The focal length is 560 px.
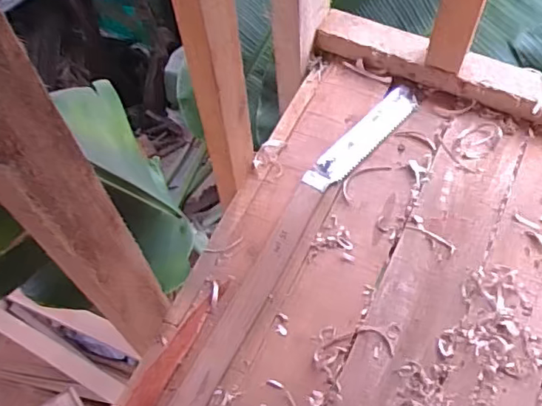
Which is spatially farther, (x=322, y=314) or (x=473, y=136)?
(x=473, y=136)

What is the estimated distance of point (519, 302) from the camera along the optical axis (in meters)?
0.583

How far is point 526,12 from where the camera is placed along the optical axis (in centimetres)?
126.3

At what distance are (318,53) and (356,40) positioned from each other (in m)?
0.056

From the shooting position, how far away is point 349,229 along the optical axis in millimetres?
637

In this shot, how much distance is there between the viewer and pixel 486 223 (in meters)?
0.634

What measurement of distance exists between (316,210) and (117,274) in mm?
257

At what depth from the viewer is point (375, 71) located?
730 millimetres

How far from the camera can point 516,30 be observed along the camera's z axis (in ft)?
4.139

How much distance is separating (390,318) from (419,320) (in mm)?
30

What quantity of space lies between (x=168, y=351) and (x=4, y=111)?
13.65 inches

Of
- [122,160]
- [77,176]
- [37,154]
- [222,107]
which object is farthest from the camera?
[122,160]

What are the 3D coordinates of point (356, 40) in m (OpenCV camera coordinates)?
(0.109, -0.208, 0.721)

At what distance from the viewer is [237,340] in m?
0.577

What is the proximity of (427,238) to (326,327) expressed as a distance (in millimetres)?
152

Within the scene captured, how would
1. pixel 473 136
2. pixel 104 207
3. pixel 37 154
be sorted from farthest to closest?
pixel 473 136 → pixel 104 207 → pixel 37 154

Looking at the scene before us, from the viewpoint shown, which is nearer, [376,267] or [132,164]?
[376,267]

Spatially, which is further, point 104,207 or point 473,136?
point 473,136

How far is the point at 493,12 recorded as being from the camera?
1.300 metres

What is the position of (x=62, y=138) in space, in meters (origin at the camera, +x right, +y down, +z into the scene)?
(-0.127, -0.039, 0.344)

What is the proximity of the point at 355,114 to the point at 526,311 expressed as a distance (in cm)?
30.6

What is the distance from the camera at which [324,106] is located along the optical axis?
717mm

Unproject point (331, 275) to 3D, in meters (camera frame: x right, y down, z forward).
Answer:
(0.066, 0.080, 0.617)
